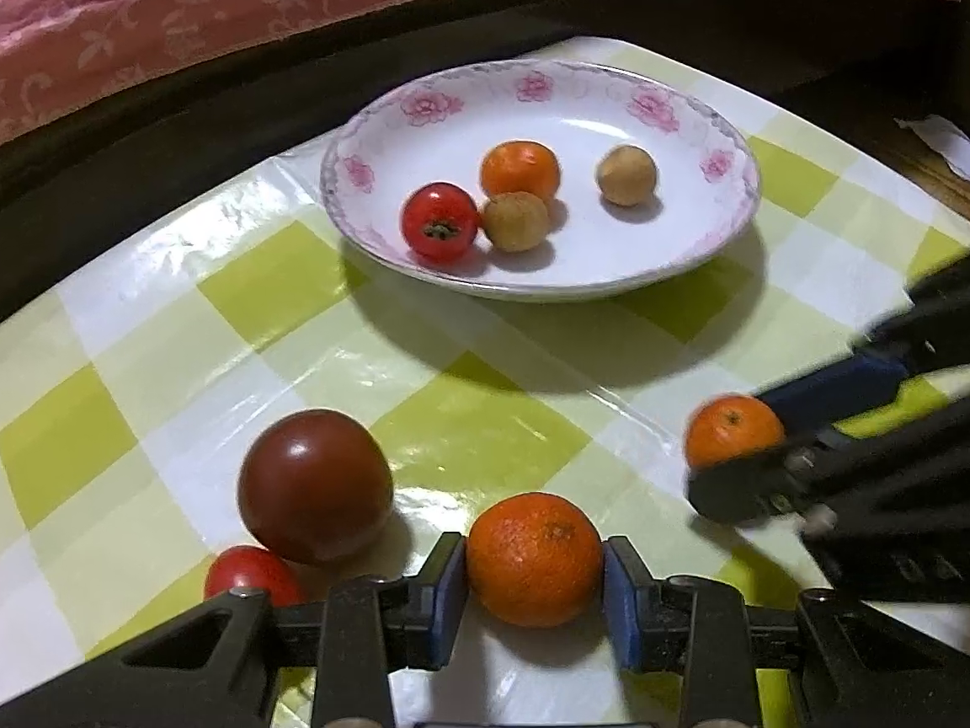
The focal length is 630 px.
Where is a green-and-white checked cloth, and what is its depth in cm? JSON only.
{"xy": [108, 357], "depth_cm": 21.0}
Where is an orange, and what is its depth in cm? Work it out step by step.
Location: (534, 558)
Endpoints: (534, 492), (534, 628)
Size in pixels = 628 - 492 = 136 px
Real size ≈ 3.2 cm
Distance = focal length · real size / size in pixels = 630 · 3.2 / 136 = 14.8 cm
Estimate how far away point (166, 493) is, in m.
0.178
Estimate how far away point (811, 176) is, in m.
0.296
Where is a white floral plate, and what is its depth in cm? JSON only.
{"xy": [698, 122], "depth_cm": 27.0}
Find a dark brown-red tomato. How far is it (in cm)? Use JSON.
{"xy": [315, 485], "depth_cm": 14.8}
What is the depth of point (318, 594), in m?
0.161
